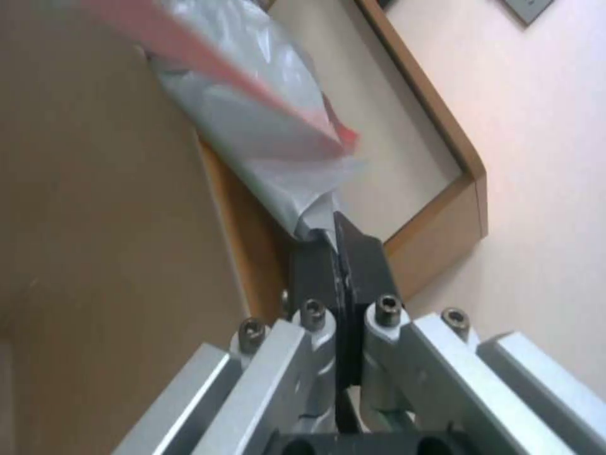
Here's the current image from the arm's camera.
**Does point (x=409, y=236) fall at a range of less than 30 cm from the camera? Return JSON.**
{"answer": false}

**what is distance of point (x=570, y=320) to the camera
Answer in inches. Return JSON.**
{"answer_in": 21}

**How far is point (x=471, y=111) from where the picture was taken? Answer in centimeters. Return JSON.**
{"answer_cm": 63}

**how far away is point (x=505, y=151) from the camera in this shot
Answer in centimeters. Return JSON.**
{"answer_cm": 60}

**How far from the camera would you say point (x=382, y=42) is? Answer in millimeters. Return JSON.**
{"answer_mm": 403}

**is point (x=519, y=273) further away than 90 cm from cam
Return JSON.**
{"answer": false}

